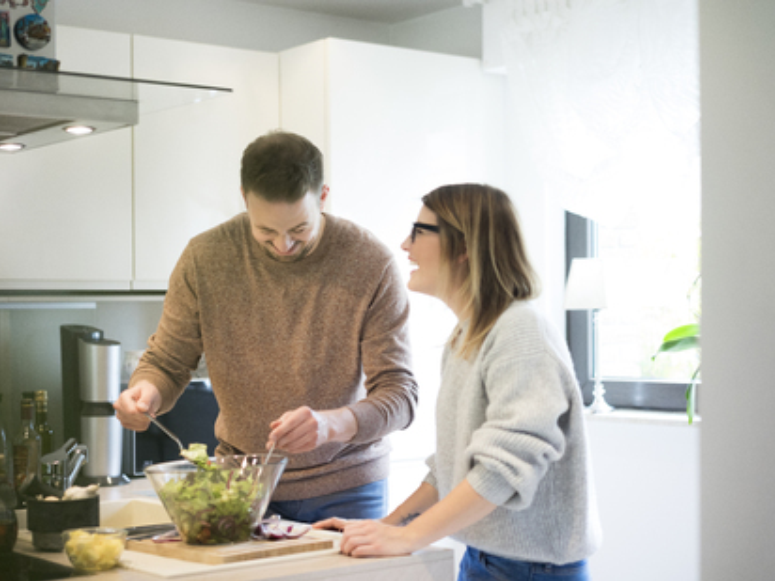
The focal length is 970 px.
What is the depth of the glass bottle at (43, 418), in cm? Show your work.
Endpoints: (37, 390), (48, 453)
True size ≈ 15.9 cm
Size in the image = √((48 − 37)² + (453 − 390)²) = 64 px
Distance = focal length × true size ÷ size in the image = 970 × 15.9 ÷ 64 = 241.0 cm
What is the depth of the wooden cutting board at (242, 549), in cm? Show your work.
Endpoints: (128, 549), (332, 542)
True size ≈ 29.9 cm
Size in the image = √((332 − 128)² + (549 − 542)²) = 204 px
Distance = focal length × true size ÷ size in the image = 970 × 29.9 ÷ 204 = 142.2 cm
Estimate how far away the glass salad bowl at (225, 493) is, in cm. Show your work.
Endpoints: (146, 476), (287, 460)
True size ≈ 21.1 cm
Size in the image = √((287 − 146)² + (476 − 460)²) = 142 px
Distance = focal length × true size ÷ size in the image = 970 × 21.1 ÷ 142 = 144.1 cm
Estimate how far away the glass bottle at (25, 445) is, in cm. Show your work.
Endpoints: (25, 398), (24, 505)
True size ≈ 24.5 cm
Size in the image = √((25 − 24)² + (505 − 398)²) = 107 px
Distance = focal length × true size ÷ size in the image = 970 × 24.5 ÷ 107 = 222.1 cm
